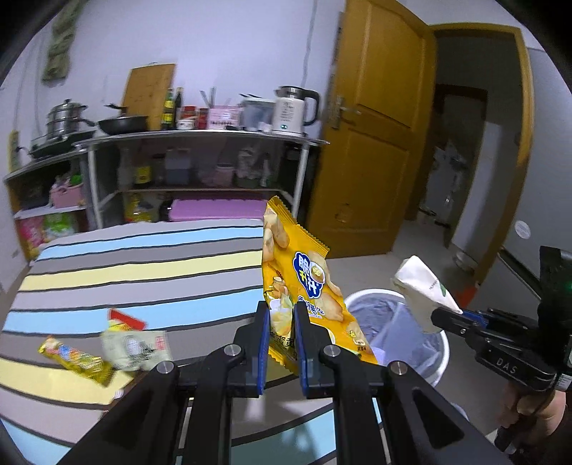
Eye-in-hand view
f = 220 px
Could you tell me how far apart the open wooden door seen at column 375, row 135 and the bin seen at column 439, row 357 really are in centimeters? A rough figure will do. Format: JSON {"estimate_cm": 117}
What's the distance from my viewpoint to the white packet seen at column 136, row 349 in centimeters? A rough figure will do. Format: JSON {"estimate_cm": 19}
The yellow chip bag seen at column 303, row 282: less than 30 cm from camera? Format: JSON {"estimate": true}
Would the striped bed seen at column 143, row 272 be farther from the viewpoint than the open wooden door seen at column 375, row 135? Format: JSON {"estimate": false}
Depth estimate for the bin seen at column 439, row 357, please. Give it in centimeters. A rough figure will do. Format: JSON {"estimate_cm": 30}
